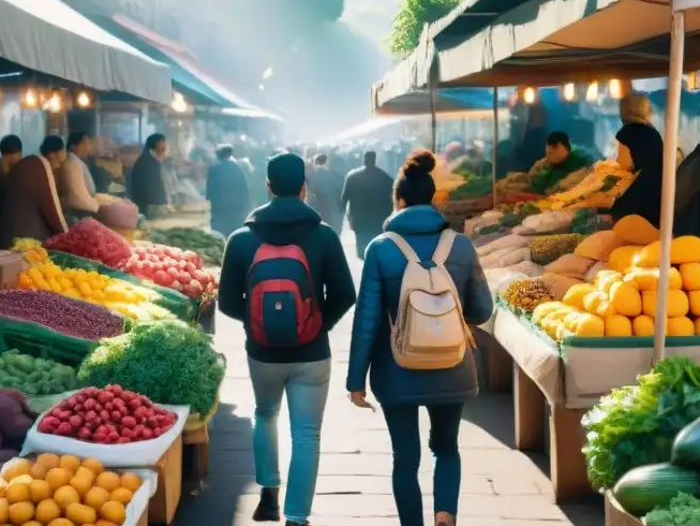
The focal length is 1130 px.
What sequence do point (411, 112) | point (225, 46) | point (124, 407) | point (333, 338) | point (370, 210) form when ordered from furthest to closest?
point (225, 46)
point (411, 112)
point (370, 210)
point (333, 338)
point (124, 407)

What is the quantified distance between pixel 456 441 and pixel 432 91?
747 centimetres

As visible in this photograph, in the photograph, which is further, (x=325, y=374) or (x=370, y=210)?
(x=370, y=210)

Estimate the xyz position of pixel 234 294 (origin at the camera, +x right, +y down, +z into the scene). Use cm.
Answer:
(-58, 16, 567)

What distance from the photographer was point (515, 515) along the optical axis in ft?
20.1

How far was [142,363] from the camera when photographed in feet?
20.1

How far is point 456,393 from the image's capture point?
198 inches

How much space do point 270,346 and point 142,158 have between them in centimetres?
972

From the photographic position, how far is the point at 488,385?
9630 mm

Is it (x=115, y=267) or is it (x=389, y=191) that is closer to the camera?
(x=115, y=267)

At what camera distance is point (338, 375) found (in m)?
10.5

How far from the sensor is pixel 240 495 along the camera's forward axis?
6530 mm

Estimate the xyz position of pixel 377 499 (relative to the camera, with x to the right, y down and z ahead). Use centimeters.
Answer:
(16, 135, 645)

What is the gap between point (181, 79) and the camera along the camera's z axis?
17.7 meters

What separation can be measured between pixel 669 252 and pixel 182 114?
21.1 metres

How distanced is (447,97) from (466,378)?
14.8m

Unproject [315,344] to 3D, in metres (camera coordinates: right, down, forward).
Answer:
(-0.17, 0.40, 5.60)

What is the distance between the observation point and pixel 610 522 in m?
4.07

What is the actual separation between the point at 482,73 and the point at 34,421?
24.1 feet

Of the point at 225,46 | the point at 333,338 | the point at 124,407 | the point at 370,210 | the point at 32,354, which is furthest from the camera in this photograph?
the point at 225,46

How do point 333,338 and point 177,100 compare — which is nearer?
point 333,338

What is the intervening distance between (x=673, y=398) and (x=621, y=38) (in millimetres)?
4978

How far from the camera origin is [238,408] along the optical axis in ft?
29.4
